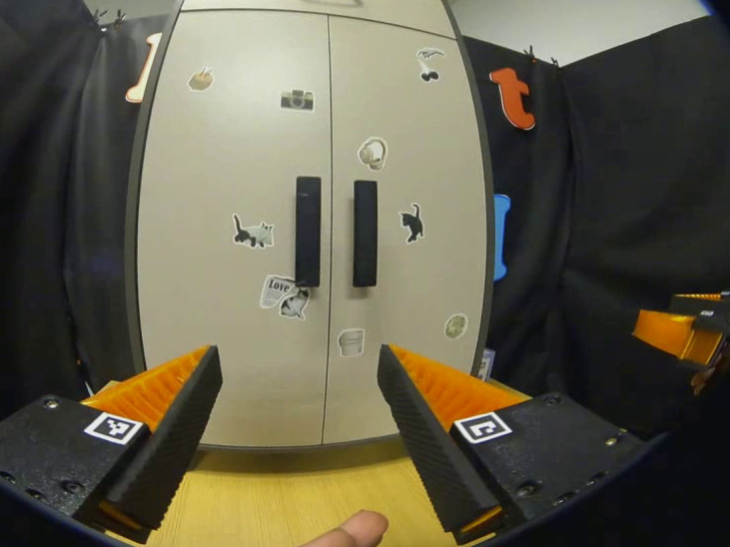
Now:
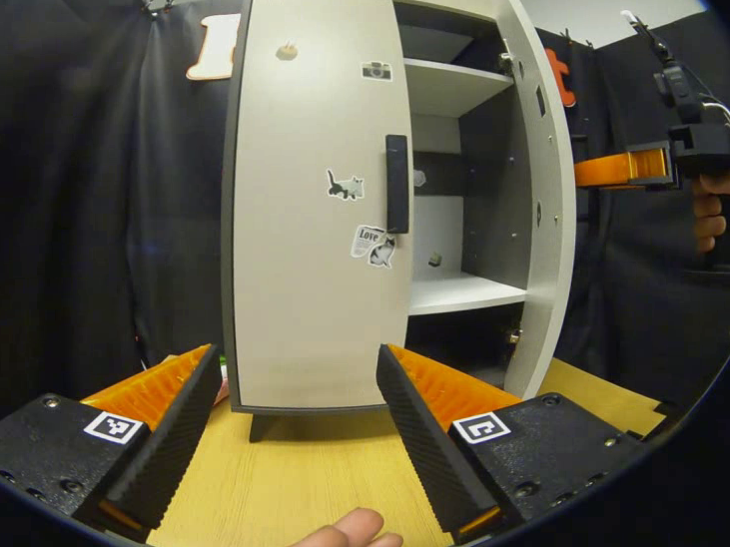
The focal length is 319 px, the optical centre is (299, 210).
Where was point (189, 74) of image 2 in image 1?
[128, 96]
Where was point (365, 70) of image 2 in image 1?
[284, 99]
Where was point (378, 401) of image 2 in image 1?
[305, 445]
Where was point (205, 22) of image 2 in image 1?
[150, 40]
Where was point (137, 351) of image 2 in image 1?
[80, 375]
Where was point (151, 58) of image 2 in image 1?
[94, 77]
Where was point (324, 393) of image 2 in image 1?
[246, 437]
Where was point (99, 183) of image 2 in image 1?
[35, 208]
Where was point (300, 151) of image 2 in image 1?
[205, 192]
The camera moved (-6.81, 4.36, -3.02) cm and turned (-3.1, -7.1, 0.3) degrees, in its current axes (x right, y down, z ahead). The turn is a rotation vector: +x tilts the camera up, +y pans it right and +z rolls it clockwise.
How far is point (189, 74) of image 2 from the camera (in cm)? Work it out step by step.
In image 1: (128, 96)
Lens distortion: too large to triangulate
Estimated depth ≈ 85.2 cm
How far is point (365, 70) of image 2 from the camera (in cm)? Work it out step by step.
In image 1: (284, 99)
Lens distortion: too large to triangulate
Estimated depth ≈ 42.3 cm
